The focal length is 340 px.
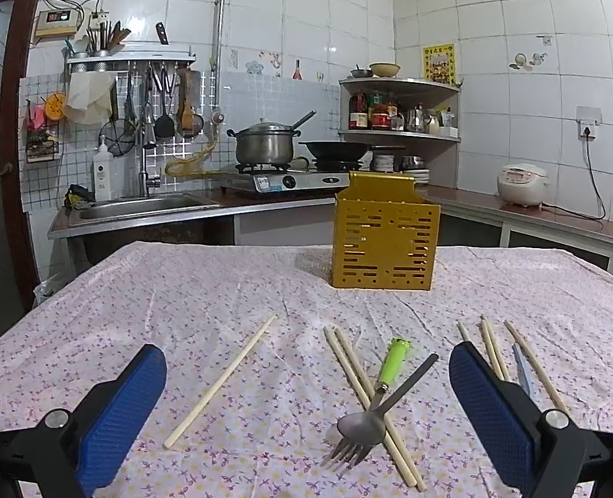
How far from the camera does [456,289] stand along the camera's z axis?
500mm

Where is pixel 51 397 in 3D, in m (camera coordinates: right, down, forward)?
(-0.223, 0.130, 0.220)

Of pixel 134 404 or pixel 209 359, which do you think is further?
pixel 209 359

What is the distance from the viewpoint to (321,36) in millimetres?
1809

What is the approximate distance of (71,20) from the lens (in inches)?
39.21

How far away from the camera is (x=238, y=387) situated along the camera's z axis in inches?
11.01

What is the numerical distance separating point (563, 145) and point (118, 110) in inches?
86.61

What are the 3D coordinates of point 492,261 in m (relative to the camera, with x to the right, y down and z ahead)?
(0.365, 0.025, 0.611)

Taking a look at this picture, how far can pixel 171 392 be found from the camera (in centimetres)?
26.0

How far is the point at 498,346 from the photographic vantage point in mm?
343

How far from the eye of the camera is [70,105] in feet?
3.377

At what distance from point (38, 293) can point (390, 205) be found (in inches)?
56.61

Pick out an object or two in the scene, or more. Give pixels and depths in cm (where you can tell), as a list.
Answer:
- yellow slotted utensil holder (384, 246): 49.0 cm
- green-handled fork (364, 416): 23.3 cm
- sink (138, 207)
- pot (264, 149): 135.6 cm
- metal spoon (413, 378): 29.4 cm

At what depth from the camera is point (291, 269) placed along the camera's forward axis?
561mm

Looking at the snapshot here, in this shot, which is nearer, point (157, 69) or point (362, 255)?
point (362, 255)

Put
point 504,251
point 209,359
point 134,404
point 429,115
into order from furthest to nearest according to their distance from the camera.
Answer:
1. point 429,115
2. point 504,251
3. point 209,359
4. point 134,404

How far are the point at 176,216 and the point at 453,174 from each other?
1.719 meters

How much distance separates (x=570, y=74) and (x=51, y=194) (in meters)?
2.616
